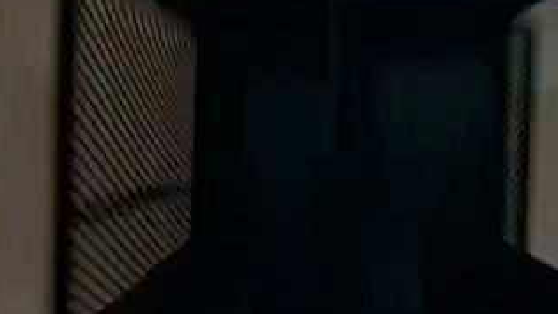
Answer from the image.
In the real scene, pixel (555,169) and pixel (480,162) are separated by 0.026 m, point to point.
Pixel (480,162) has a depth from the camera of 0.192 m.
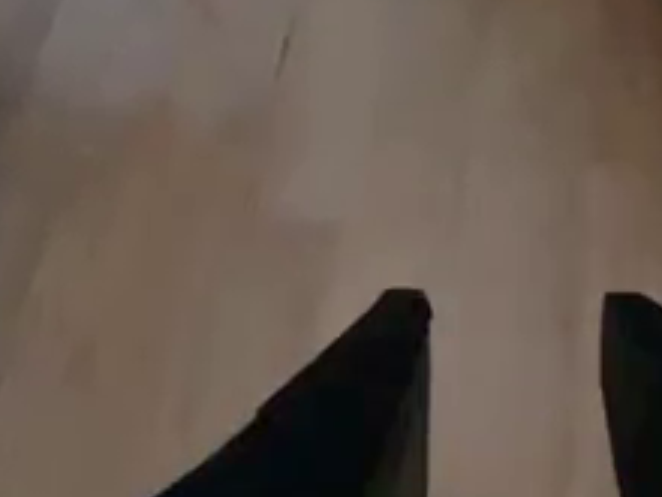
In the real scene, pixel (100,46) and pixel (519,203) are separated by 0.227 m, point to point.
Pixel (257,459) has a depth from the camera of 0.069 m.
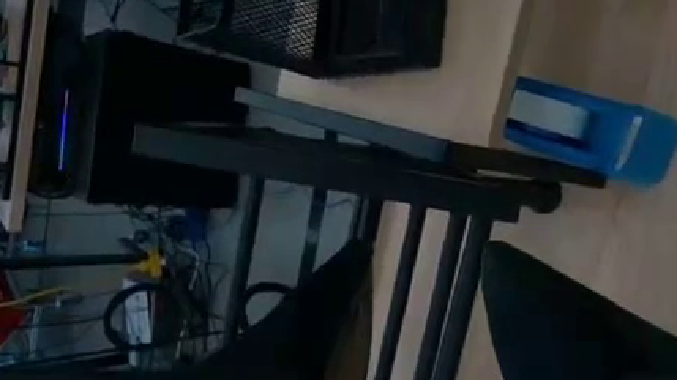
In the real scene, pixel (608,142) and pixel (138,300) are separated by 2.295 m, point to point.
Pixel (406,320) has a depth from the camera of 0.476 m.
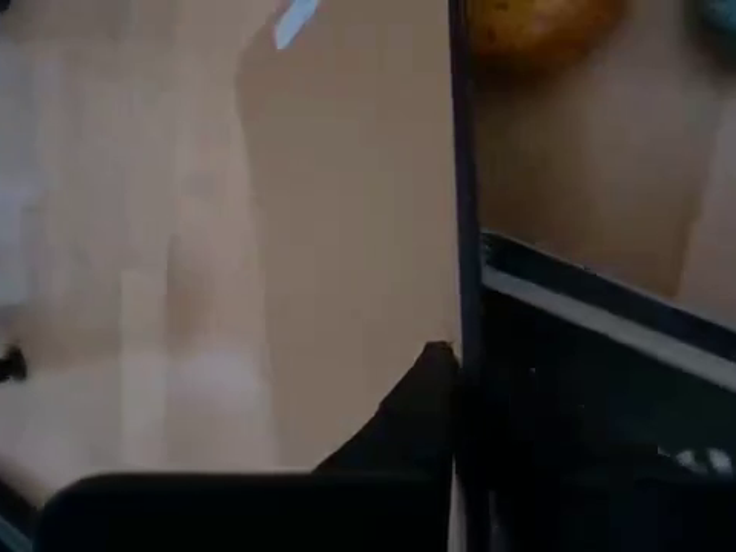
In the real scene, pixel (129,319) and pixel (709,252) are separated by 0.297 m, point to point.
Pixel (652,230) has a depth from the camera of 0.150 m.
